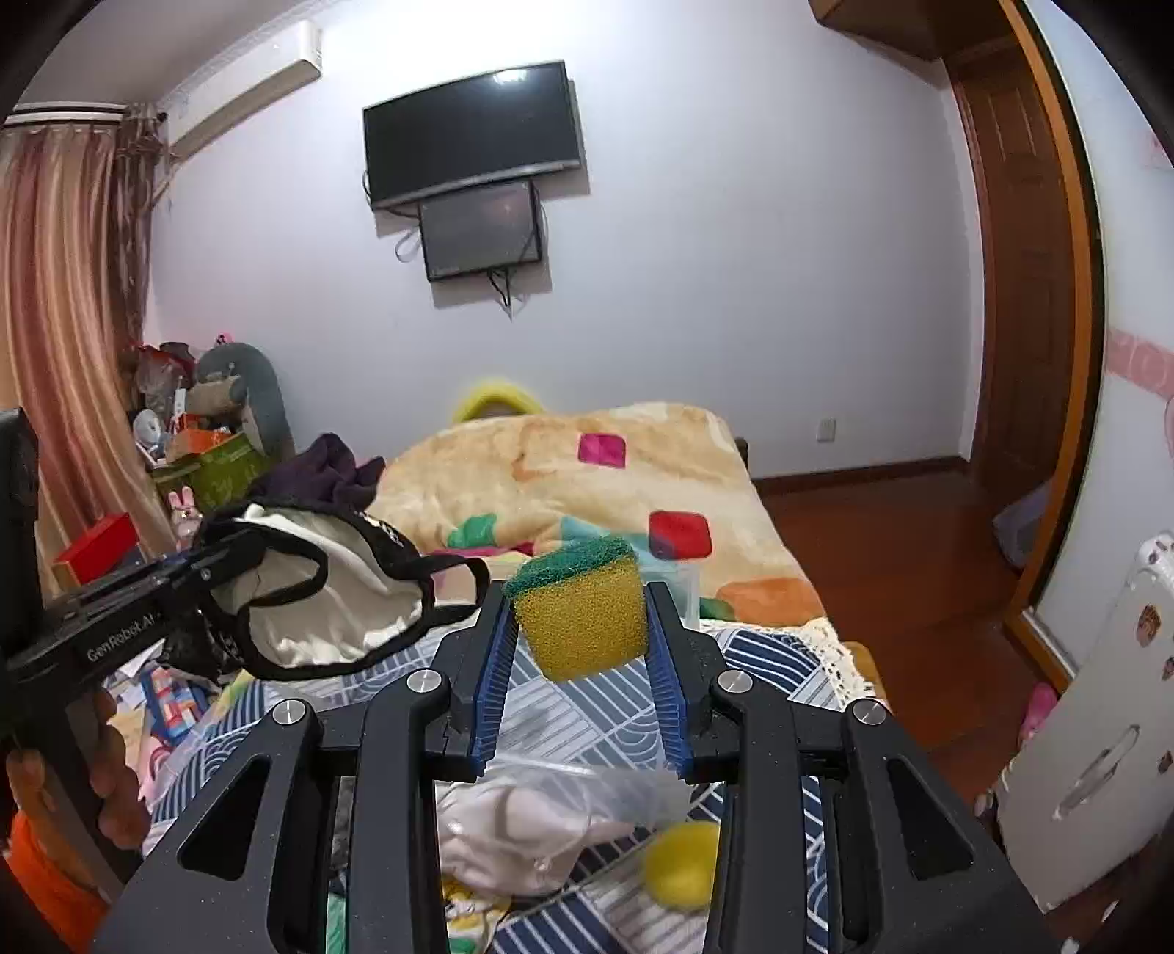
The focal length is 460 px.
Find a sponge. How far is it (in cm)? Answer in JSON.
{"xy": [580, 613], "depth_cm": 10.7}
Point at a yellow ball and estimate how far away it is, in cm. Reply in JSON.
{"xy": [679, 863], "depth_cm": 14.8}
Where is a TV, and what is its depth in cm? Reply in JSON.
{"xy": [474, 133], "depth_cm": 112.2}
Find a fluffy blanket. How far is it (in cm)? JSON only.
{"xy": [588, 478], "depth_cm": 72.0}
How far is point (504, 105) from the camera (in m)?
1.077
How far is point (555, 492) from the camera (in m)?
0.685
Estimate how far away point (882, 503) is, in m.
1.537
